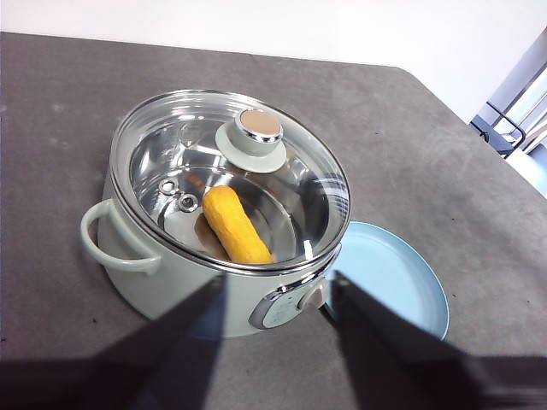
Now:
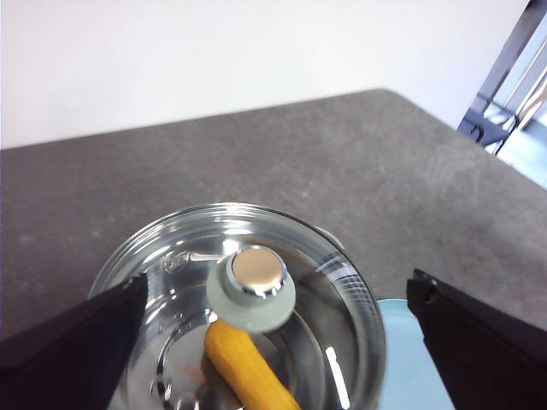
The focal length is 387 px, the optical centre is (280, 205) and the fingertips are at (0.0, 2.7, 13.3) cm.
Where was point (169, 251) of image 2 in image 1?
[187, 122]
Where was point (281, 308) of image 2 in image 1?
[272, 161]
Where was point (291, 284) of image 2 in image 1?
[282, 147]
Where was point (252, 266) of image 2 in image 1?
[256, 121]
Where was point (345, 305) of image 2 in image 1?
[325, 196]
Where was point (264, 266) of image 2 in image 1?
[265, 125]
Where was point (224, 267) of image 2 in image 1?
[233, 123]
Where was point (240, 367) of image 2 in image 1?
[229, 218]
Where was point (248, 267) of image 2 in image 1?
[253, 121]
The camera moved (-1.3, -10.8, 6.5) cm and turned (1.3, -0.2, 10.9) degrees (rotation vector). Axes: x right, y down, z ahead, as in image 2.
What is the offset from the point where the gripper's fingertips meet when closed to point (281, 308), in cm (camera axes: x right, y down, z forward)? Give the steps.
Same point in image 1: (272, 161)
Lens distortion: small
Without the rotation = (272, 161) rotated by (-1.3, 0.2, -10.9) degrees = (266, 172)
Shift in y = 172 − 308 = -136 px
Pixels from centre = 172 − 205 = -33 px
Depth = (focal length × move down − pixels from centre × move ahead) ÷ shift = (387 × (-10.8) − (-33) × 6.5) ÷ (-136) = (-4179.6 − (-214.5)) ÷ (-136) = -3965.1 ÷ (-136) = 29.2 cm
Right of the camera = (x − centre x) × depth ÷ focal length = (281 − 280) × 29.2 ÷ 387 = 0.1 cm
Down from the camera = (y − centre y) × depth ÷ focal length = (308 − 205) × 29.2 ÷ 387 = 7.8 cm
Offset = (right, down, depth) − fingertips = (0.1, 7.8, 29.2) − (0.0, 2.7, 13.3) = (0.1, 5.1, 15.9) cm
Between the fingers? no
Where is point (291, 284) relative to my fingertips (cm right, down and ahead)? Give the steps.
Same point in image 1: (282, 147)
Lens distortion: small
Without the rotation = (282, 147) rotated by (-1.3, 0.2, -10.9) degrees = (273, 156)
Shift in y = 156 − 284 = -128 px
Pixels from centre = 156 − 205 = -49 px
Depth = (focal length × move down − pixels from centre × move ahead) ÷ shift = (387 × (-10.8) − (-49) × 6.5) ÷ (-128) = (-4179.6 − (-318.5)) ÷ (-128) = -3861.1 ÷ (-128) = 30.2 cm
Right of the camera = (x − centre x) × depth ÷ focal length = (291 − 280) × 30.2 ÷ 387 = 0.9 cm
Down from the camera = (y − centre y) × depth ÷ focal length = (284 − 205) × 30.2 ÷ 387 = 6.2 cm
Offset = (right, down, depth) − fingertips = (0.9, 6.2, 30.2) − (0.0, 2.7, 13.3) = (0.9, 3.5, 16.9) cm
Between the fingers? no
